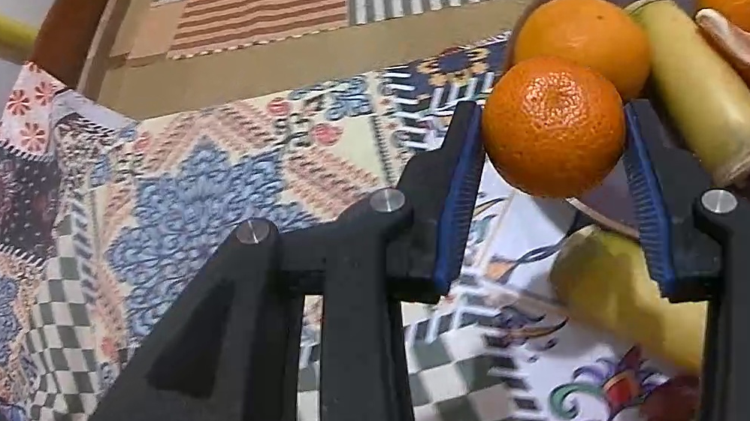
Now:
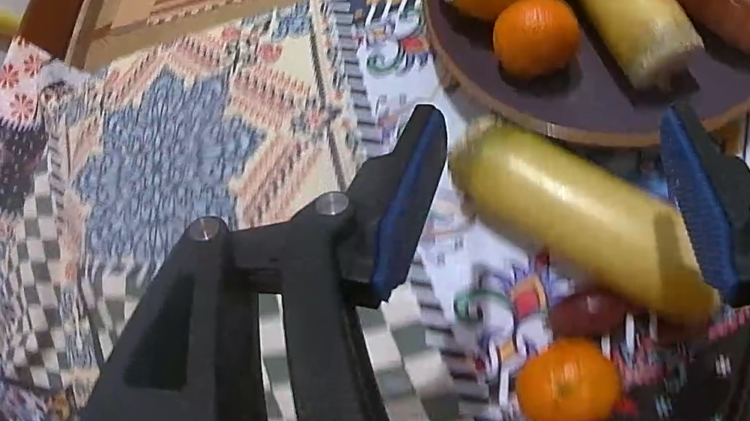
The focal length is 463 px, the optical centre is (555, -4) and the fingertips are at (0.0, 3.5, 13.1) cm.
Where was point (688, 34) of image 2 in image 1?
out of view
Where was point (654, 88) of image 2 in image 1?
[732, 185]
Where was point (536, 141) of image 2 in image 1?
[629, 247]
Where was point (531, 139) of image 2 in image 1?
[625, 245]
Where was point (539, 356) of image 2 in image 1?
out of view
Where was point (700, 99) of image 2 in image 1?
out of view
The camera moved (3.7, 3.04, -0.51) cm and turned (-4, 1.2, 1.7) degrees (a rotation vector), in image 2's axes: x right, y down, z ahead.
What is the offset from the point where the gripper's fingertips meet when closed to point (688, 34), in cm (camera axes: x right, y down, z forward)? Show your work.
Same point in image 1: out of view, so can't triangulate
Estimated depth ≈ 18.8 cm
Right of the camera = (x - centre x) × depth / focal length = (688 - 555) × 18.8 / 463 = 5.4 cm
Down from the camera = (y - centre y) × depth / focal length = (34 - (-4)) × 18.8 / 463 = 1.5 cm
Offset = (right, down, depth) - fingertips = (5.4, 1.5, 18.8) - (0.0, 3.5, 13.1) = (5.4, -2.0, 5.7) cm
Between the fingers? no
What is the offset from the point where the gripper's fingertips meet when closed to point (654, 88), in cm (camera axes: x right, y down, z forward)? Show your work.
Same point in image 1: (732, 185)
Lens distortion: too large to triangulate
Estimated depth ≈ 20.3 cm
Right of the camera ≈ 4.5 cm
Down from the camera ≈ 4.1 cm
Offset = (right, down, depth) - fingertips = (4.5, 4.1, 20.3) - (0.0, 3.5, 13.1) = (4.5, 0.6, 7.2) cm
Between the fingers? no
